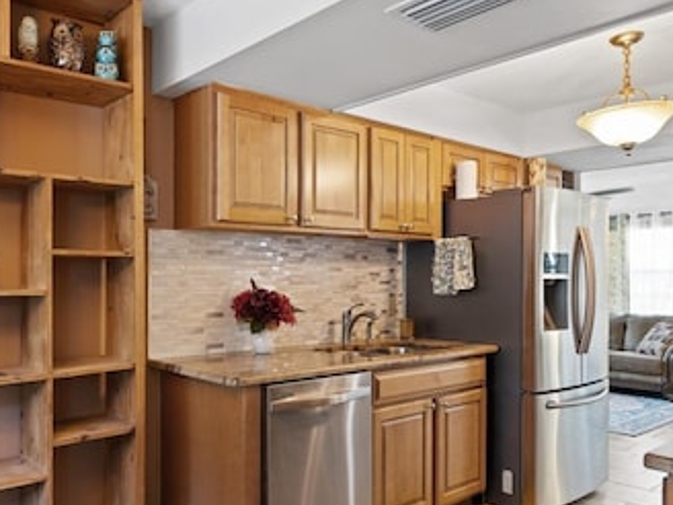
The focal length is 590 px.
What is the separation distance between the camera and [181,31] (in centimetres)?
268

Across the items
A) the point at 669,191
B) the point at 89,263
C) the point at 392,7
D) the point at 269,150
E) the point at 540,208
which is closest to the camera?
the point at 392,7

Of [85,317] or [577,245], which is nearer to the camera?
[85,317]

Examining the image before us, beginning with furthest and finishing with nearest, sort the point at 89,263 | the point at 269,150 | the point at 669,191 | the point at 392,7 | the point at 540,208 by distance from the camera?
the point at 669,191, the point at 540,208, the point at 269,150, the point at 89,263, the point at 392,7

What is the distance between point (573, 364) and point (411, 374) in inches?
49.3

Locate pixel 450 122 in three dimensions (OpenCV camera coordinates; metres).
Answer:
(0.74, -0.89, 4.30)

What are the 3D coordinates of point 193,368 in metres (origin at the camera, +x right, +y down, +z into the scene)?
(-0.65, 0.53, 2.57)

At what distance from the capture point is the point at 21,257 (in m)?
2.28

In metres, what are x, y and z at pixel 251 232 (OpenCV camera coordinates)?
(-0.48, -0.10, 3.20)

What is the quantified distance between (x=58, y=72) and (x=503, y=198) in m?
2.66

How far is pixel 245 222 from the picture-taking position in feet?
9.36

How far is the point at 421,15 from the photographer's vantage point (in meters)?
2.21

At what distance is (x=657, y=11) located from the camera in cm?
228

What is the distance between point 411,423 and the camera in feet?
10.3

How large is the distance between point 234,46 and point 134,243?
0.91 meters

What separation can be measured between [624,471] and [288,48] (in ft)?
12.7

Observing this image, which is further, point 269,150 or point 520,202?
point 520,202

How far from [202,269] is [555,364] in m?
2.17

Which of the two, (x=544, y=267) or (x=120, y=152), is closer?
(x=120, y=152)

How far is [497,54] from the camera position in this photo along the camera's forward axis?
261cm

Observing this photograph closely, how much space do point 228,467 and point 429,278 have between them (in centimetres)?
216

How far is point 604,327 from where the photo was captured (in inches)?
165

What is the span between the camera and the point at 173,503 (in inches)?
105
